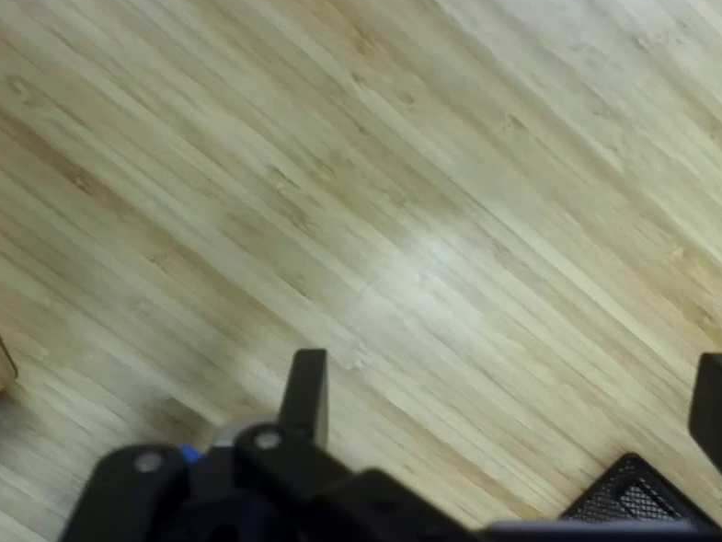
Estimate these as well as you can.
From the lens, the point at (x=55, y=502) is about 34 cm away.
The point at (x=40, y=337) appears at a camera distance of 32 cm.
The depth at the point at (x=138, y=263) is 32 cm.
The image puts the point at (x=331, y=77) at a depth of 30 cm.
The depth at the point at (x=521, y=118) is 31 cm.
